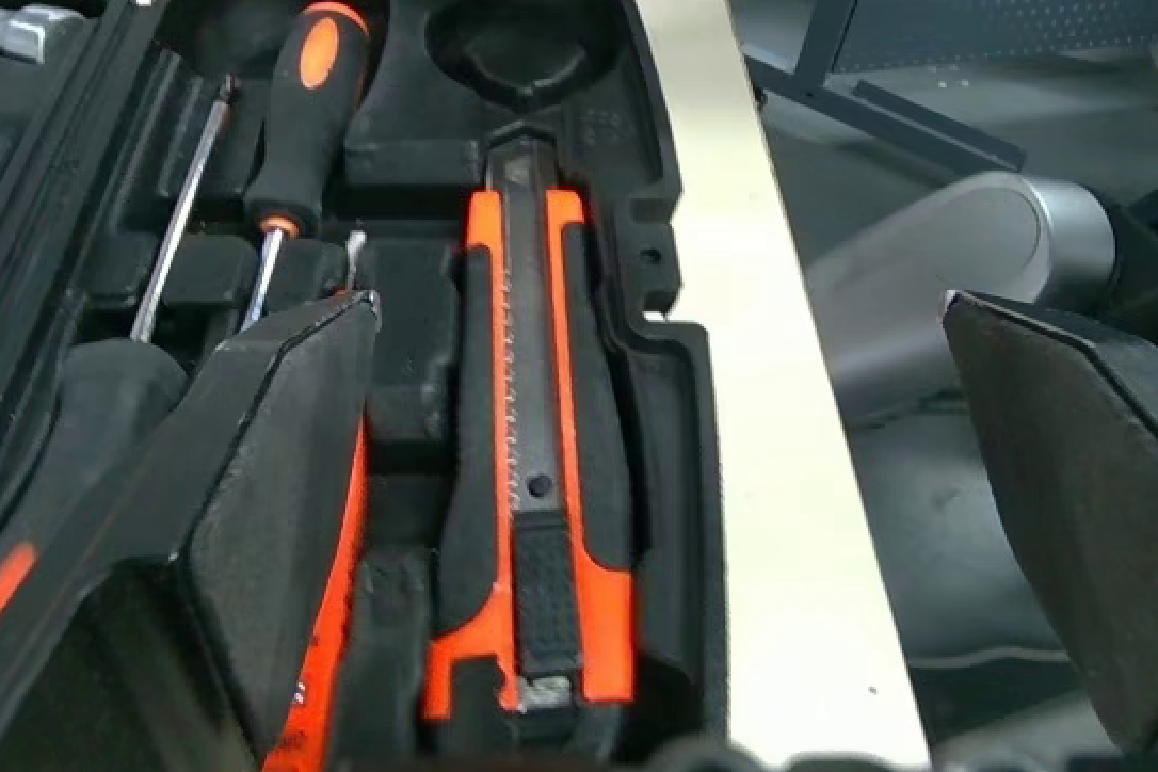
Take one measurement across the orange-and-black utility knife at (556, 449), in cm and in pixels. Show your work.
Actual size: about 3.4 cm
Endpoints: (458, 444), (625, 454)
Size in pixels = sqrt((625 - 458)^2 + (454 - 444)^2) = 167 px
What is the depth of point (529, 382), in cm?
18.2
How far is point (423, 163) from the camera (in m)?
0.217
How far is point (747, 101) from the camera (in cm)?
26.2
